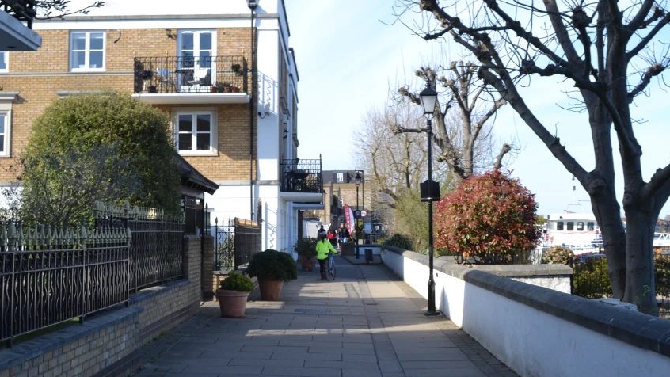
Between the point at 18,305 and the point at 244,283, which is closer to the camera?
the point at 18,305

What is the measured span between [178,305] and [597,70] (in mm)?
7676

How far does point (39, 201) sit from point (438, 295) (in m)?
9.40

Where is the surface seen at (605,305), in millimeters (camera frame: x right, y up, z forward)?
(2242, -968, 6672)

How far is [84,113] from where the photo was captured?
52.0 ft

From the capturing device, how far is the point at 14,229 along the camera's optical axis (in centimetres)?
617

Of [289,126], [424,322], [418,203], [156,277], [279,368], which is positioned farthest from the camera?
[289,126]

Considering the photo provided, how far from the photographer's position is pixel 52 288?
23.1 ft

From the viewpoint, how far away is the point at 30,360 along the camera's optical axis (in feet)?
20.0

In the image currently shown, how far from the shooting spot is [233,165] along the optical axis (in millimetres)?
28505

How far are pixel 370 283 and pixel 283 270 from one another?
9352mm

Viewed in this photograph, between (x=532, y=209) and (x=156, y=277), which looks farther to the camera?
(x=532, y=209)

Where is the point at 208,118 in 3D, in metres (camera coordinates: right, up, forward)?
(-4.47, 2.49, 28.36)

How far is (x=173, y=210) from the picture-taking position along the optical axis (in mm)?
15459

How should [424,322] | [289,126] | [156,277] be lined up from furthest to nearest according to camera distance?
[289,126], [424,322], [156,277]

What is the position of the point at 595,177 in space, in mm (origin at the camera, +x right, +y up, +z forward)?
(3738, 166, 11484)

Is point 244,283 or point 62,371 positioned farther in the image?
point 244,283

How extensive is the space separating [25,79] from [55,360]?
23.1 metres

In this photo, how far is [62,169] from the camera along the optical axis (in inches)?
485

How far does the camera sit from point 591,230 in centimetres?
6294

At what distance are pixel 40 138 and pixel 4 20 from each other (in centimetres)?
1014

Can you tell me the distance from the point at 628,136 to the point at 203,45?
20139mm

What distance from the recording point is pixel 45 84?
27.5 metres
